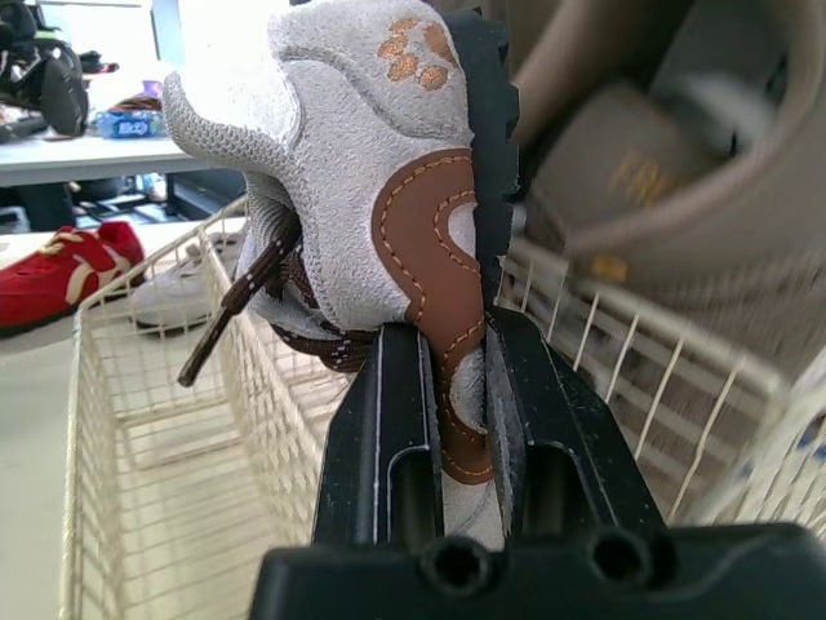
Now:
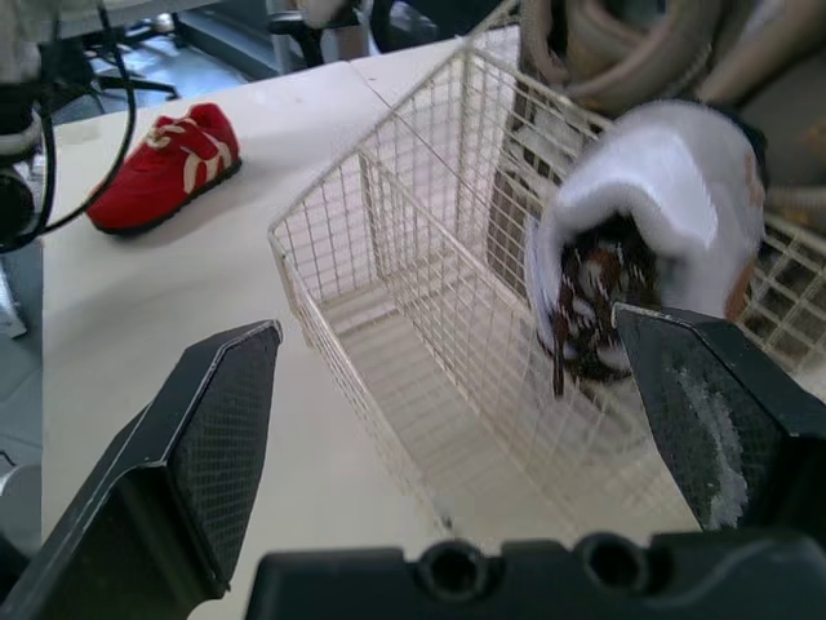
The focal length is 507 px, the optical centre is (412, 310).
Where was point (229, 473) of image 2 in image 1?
on the gripper
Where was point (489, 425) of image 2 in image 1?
hidden
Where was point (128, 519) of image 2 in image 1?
on the gripper
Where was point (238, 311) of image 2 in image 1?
[67, 425]
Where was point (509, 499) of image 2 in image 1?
out of view
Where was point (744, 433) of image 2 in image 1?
on the gripper
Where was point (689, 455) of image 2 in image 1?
on the gripper
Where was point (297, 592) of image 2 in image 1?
on the gripper
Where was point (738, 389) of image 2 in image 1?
on the gripper
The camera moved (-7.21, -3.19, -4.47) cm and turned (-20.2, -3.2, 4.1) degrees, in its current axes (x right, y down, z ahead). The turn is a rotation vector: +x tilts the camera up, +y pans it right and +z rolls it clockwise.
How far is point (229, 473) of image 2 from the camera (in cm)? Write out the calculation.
In image 1: it moves with the camera, so can't triangulate
Depth ≈ 7.4 cm
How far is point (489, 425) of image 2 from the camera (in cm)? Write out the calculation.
In image 1: hidden, so can't triangulate
Depth ≈ 33.6 cm
